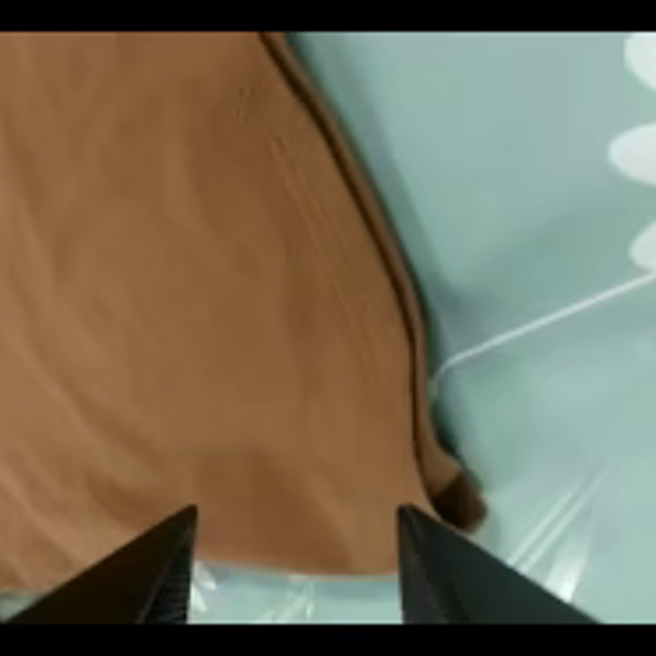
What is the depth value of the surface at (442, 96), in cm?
20.1
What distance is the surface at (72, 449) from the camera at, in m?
0.368
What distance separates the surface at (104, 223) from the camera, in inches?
11.6
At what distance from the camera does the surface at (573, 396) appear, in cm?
20.8
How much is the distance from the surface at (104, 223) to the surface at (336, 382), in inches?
4.3
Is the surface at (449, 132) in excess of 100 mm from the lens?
yes
